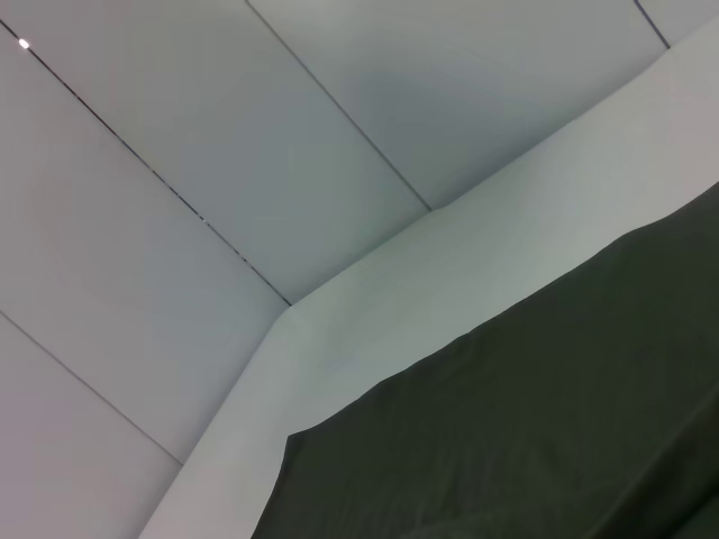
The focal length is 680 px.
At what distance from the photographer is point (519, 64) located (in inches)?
34.66

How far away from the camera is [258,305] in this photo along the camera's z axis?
50.35 inches

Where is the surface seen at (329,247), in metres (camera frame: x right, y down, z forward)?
(-0.063, -0.044, 1.190)

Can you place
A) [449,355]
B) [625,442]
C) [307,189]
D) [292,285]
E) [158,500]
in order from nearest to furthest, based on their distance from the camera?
1. [625,442]
2. [449,355]
3. [158,500]
4. [307,189]
5. [292,285]

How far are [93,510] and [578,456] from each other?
0.752m

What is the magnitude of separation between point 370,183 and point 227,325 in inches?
14.66

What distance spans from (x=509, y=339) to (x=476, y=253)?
0.732 feet

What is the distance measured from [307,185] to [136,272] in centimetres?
31.5

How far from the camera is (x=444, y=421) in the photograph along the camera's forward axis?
560mm

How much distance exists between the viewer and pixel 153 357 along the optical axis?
42.90 inches

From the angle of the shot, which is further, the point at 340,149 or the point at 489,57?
the point at 340,149

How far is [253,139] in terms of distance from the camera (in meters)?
1.103

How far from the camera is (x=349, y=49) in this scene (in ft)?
3.120

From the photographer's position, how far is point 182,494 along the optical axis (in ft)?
3.046

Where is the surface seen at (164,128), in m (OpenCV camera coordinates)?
(-0.339, -0.243, 1.156)

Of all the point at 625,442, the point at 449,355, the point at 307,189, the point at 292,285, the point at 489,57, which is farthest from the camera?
the point at 292,285

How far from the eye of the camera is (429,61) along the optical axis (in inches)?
36.16

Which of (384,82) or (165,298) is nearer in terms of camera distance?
(384,82)

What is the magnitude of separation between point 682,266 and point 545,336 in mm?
114

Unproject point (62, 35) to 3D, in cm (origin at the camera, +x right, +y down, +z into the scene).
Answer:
(-48.9, -38.3, 110.9)

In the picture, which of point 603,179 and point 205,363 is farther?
point 205,363

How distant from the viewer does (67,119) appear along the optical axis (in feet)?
3.759

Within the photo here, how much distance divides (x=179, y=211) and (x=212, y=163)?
0.125 m
